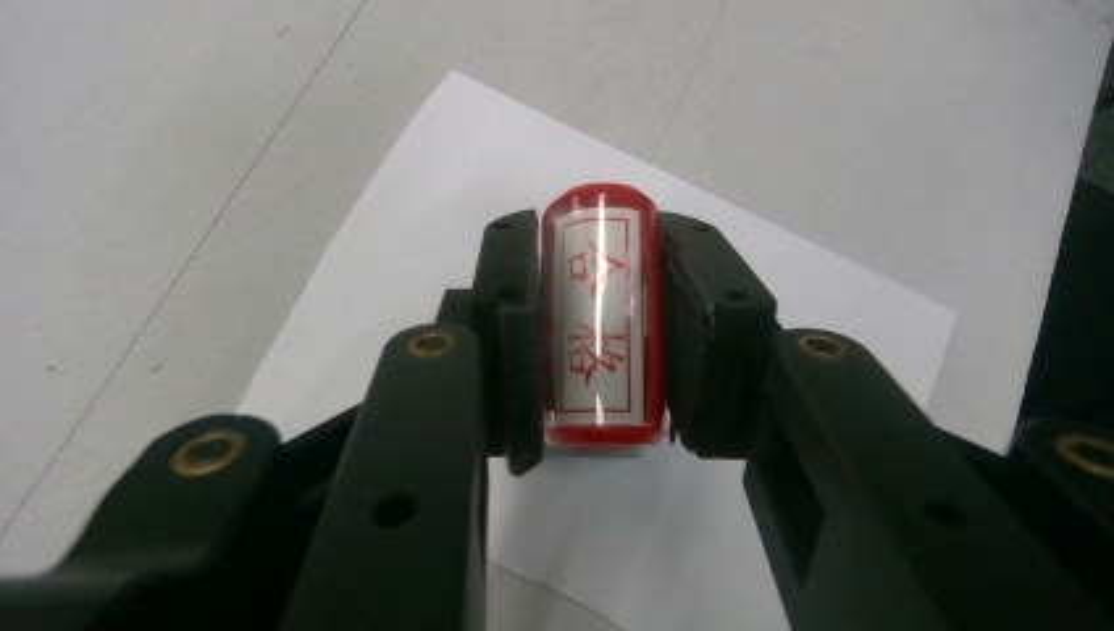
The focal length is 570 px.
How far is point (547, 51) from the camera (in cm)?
15.7
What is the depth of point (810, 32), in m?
0.16
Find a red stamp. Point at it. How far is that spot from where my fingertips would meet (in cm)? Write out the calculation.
Where the fingertips would meet: pixel (582, 291), depth ≈ 10.8 cm
Red stamp: pixel (600, 316), depth ≈ 10.1 cm
Forward = object depth − fingertip depth = 10.1 − 10.8 = -0.7 cm
Right of the fingertips ≈ 0.3 cm
Down from the fingertips ≈ 0.5 cm
Distance = √(forward² + right² + down²) = √((-0.7)² + 0.3² + 0.5²) = 0.9 cm
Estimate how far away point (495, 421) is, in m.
0.09
